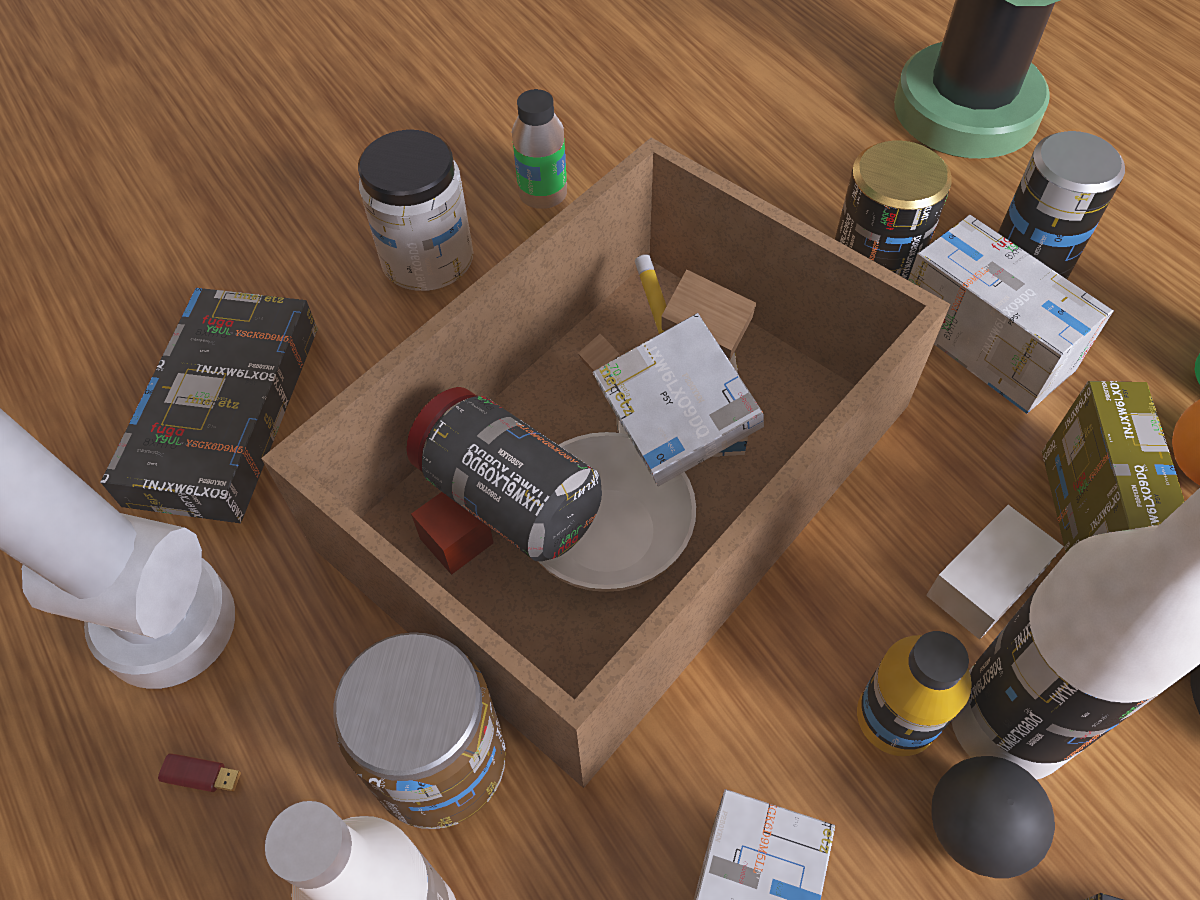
how much further back is the can at 894,203 compared to the bottle at 348,858 In this image, the can at 894,203 is behind the bottle at 348,858 by roughly 13.5 in.
how much farther is the surface at 703,157 compared to the ball at 993,817 Along the optical axis, the surface at 703,157 is offset behind the ball at 993,817 by 15.0 in.
Where along the depth axis is the block at 993,571, counting from the camera? The distance from the camera to the block at 993,571 is 26.3 in.
10 in — is the surface at 383,674 closer than that to the camera? (Y/N) N
Tell me the distance from the camera to the surface at 635,160. The depth of the surface at 635,160 is 29.9 in.
